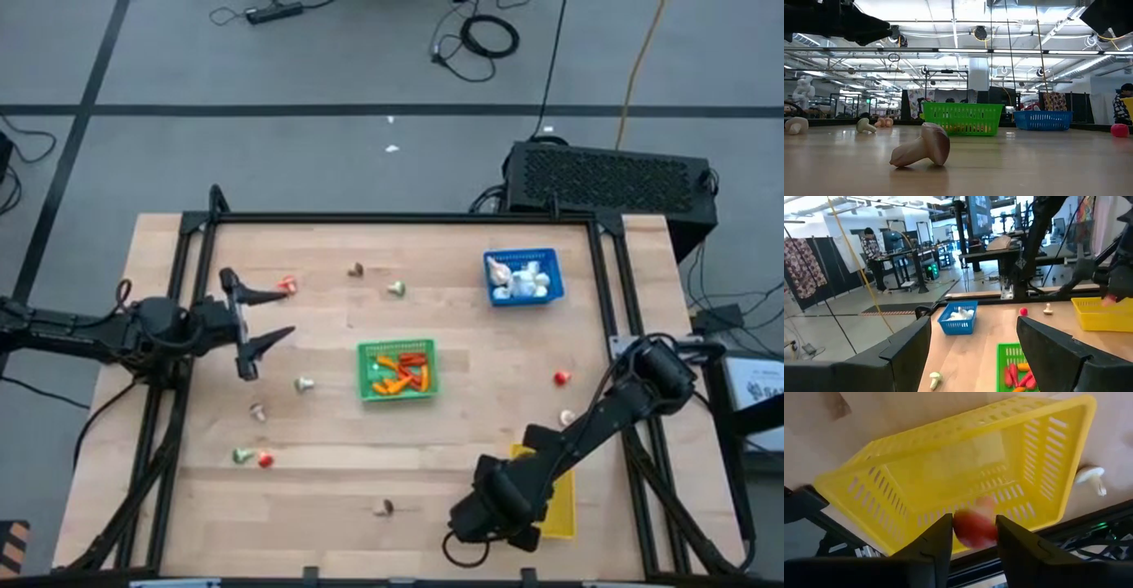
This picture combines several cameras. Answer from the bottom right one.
What planar nudge makes the fingers point straight at the white mushroom @ (1091, 478), in mm? Use a full sentence. The horizontal and vertical correction to target the white mushroom @ (1091, 478) is 133 mm to the right and 1 mm up.
how much further forward from the jaw tips to the white mushroom @ (1091, 478)
I need it in mm. Use a full sentence. The gripper's remaining advance to be level with the white mushroom @ (1091, 478) is 90 mm.
